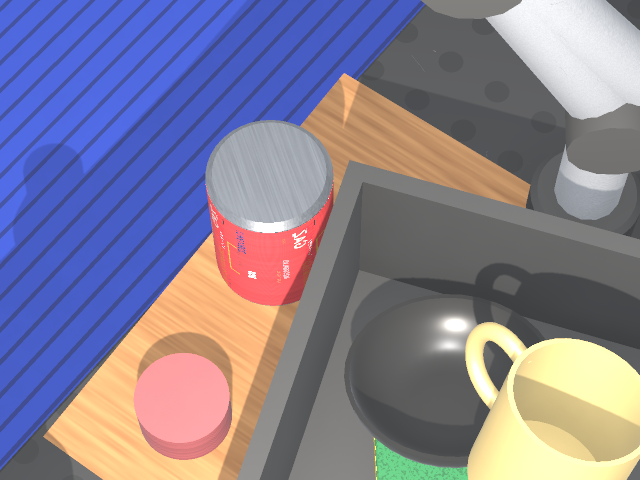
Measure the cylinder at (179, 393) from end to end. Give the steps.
Physical span: about 6.2 cm
Opposite edges: (167, 356), (200, 456)
Span in pixels = sqrt((200 - 167)^2 + (456 - 356)^2) = 105 px
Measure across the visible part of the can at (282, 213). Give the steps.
Physical span: about 6.9 cm
Opposite edges: (210, 213), (330, 213)
Span in pixels = 330 - 210 = 120 px
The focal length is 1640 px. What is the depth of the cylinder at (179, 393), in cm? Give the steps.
Depth = focal length * physical span / span in pixels = 1640 * 6.2 / 105 = 96.8 cm
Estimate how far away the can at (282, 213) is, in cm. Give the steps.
Depth = focal length * physical span / span in pixels = 1640 * 6.9 / 120 = 94.3 cm
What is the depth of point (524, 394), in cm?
88.0
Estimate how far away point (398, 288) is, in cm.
102.5
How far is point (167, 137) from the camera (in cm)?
186.3
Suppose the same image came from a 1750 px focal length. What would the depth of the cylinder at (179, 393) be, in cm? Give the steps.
Depth = focal length * physical span / span in pixels = 1750 * 6.2 / 105 = 103.3 cm
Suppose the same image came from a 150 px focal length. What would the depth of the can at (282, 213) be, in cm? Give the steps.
Depth = focal length * physical span / span in pixels = 150 * 6.9 / 120 = 8.6 cm
